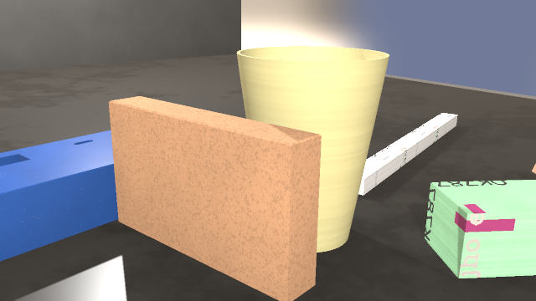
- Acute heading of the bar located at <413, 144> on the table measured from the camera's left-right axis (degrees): 56°
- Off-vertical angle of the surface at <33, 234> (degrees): 0°
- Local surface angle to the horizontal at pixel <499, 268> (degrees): 90°
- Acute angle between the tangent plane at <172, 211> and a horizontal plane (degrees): 90°
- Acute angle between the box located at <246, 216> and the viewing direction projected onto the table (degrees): 50°
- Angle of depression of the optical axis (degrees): 17°
